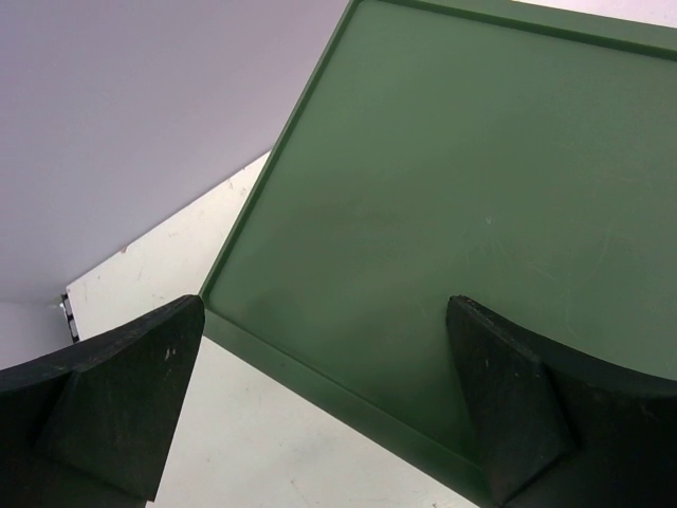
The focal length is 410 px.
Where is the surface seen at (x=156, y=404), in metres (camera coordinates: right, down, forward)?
(-0.051, 0.040, 0.114)

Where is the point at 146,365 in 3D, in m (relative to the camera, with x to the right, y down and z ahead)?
(-0.051, 0.028, 0.108)

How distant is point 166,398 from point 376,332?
0.252 feet

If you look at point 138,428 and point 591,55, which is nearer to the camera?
point 138,428

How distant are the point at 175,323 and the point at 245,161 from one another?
342 mm

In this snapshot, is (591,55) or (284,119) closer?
(591,55)

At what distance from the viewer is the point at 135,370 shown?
103 mm

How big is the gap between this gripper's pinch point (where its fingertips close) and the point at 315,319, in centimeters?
2.0

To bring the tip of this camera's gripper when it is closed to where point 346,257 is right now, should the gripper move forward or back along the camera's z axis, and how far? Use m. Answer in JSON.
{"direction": "forward", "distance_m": 0.020}

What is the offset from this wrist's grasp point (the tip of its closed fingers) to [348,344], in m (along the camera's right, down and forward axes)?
(0.009, 0.017, 0.012)

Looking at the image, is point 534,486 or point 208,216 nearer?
point 534,486

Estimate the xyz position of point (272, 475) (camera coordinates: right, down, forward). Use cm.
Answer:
(-6.2, 19.5, 37.1)

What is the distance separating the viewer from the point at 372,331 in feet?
0.526

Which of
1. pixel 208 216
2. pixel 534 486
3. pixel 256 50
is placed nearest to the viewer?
pixel 534 486

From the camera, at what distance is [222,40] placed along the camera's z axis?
1.011ft

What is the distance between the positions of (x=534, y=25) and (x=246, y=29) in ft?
0.726

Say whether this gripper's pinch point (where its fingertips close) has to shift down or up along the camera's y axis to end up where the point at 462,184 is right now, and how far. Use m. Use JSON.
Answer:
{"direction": "up", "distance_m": 0.046}

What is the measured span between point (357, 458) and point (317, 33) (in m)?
0.362

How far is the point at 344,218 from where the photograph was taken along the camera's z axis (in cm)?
17.4

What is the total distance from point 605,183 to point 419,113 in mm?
76

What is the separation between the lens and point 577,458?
0.068 meters

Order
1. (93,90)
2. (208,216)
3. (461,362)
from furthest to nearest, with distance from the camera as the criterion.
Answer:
1. (208,216)
2. (93,90)
3. (461,362)

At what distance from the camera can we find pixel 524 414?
8.8cm

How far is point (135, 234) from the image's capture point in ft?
1.510

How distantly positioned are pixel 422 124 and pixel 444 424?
11.9cm

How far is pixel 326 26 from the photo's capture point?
341mm

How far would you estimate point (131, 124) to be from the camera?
334 millimetres
